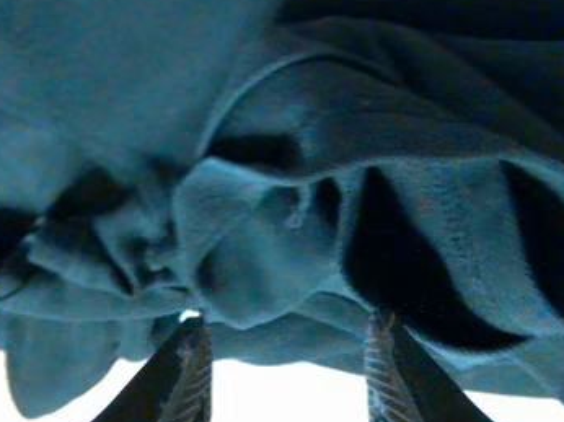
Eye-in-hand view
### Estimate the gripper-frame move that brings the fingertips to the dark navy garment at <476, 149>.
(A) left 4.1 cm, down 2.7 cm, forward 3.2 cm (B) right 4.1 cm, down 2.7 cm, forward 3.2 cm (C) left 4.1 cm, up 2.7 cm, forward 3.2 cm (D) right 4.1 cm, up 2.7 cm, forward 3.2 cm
(D)

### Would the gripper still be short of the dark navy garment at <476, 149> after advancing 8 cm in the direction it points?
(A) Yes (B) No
(B)

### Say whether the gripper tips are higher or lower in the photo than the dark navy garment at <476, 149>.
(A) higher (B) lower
(B)

